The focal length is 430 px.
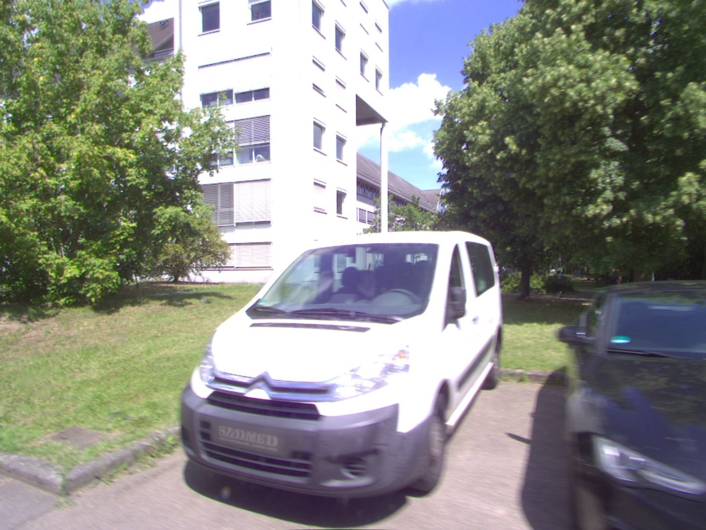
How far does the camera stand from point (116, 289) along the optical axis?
9.21m

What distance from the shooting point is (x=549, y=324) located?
11609mm

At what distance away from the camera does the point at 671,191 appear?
31.0 feet

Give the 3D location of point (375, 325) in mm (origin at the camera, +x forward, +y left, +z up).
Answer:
(3065, -157, -412)

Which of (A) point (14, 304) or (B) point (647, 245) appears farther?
(B) point (647, 245)

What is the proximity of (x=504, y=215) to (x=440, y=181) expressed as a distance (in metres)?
4.05

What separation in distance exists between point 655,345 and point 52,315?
9724 mm

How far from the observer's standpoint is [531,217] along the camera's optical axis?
47.4 ft

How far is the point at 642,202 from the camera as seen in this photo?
963cm

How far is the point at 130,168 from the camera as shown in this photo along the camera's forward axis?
10.1m

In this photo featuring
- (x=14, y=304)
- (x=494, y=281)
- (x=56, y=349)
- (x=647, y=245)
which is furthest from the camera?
(x=647, y=245)

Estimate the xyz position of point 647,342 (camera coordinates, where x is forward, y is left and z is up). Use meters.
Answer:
(3.85, -2.55, -0.65)

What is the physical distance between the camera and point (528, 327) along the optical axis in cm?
1102

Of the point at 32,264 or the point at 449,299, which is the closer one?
the point at 449,299

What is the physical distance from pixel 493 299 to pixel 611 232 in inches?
270

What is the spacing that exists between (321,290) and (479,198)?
13959mm

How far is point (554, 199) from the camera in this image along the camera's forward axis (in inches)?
421

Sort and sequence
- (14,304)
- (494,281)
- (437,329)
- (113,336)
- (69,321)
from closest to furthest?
(437,329) < (494,281) < (113,336) < (69,321) < (14,304)

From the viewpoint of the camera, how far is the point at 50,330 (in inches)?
297

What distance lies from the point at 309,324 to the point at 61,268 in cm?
867

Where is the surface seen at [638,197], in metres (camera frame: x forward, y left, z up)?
(10.06, -6.45, 1.46)

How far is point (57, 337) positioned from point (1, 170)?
108 inches

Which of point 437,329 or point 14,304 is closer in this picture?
point 437,329
